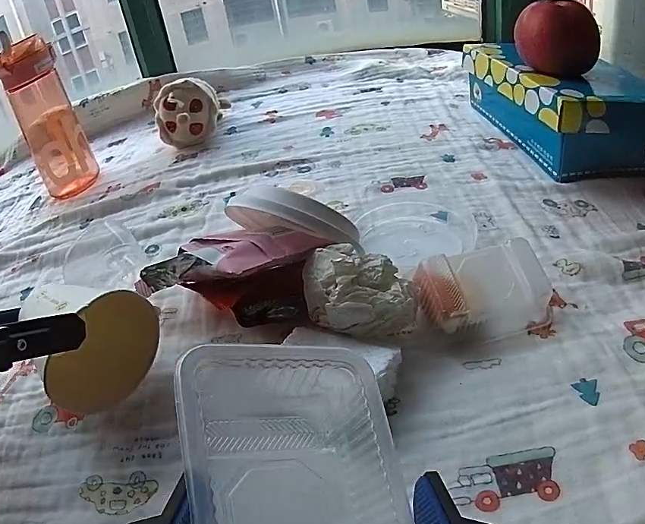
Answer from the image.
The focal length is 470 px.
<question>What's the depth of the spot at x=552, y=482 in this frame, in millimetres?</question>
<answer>180</answer>
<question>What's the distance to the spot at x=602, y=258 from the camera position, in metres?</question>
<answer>0.302</answer>
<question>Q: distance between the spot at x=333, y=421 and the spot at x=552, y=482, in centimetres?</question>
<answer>11.6</answer>
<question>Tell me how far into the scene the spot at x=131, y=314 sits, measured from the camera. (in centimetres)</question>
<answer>25.2</answer>
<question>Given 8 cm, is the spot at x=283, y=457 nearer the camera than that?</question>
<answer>no</answer>
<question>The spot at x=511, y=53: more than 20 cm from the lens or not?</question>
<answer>yes</answer>
